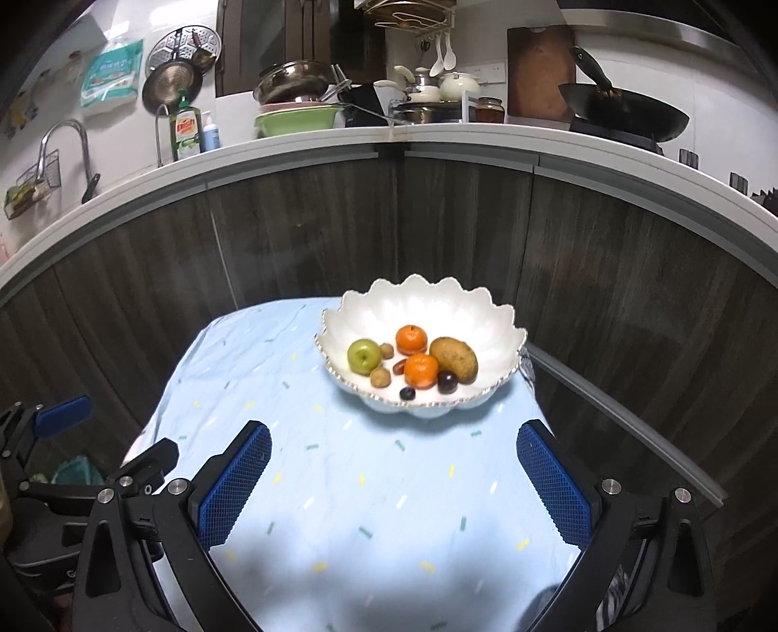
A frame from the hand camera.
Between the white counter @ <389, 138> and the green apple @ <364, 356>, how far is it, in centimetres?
roughly 53.0 centimetres
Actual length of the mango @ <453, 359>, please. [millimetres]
roughly 73 millimetres
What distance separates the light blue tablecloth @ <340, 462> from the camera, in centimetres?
roughly 31.2 centimetres
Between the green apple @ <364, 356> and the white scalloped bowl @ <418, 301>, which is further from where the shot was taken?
the white scalloped bowl
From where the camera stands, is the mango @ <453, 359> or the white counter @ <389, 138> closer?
the mango
